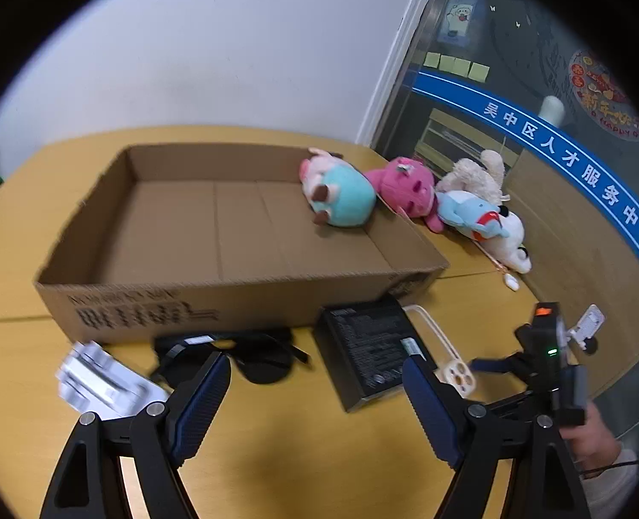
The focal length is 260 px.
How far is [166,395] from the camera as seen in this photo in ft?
0.553

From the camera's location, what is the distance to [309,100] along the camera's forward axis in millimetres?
847

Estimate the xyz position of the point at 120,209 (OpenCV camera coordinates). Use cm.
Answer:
(-30.6, -8.6, 31.9)

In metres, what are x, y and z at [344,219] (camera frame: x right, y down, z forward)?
(0.038, -0.062, 0.408)

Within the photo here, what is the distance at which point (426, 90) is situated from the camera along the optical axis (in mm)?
824

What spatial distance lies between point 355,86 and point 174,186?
31.85 inches

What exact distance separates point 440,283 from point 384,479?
1.107ft

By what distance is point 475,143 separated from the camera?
0.707 meters

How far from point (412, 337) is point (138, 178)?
1.635 ft

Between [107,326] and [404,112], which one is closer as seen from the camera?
[107,326]

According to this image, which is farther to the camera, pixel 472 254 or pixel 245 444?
pixel 472 254

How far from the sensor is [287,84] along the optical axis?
30.60 inches

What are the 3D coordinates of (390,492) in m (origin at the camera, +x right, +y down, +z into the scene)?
(0.067, 0.209, 0.164)

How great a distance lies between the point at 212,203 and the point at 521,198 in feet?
2.604

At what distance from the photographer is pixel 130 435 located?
0.163 feet

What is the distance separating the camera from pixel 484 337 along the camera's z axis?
0.361 metres

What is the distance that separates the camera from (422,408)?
0.086 meters

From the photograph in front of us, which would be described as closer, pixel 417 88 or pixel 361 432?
pixel 361 432

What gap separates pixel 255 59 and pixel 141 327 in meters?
0.871

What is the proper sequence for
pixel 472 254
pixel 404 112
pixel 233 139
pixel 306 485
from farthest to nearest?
1. pixel 404 112
2. pixel 233 139
3. pixel 472 254
4. pixel 306 485

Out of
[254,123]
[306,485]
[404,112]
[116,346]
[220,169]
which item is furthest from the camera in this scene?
[404,112]

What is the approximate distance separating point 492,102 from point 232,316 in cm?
93.6

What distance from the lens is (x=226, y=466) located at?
0.153 m
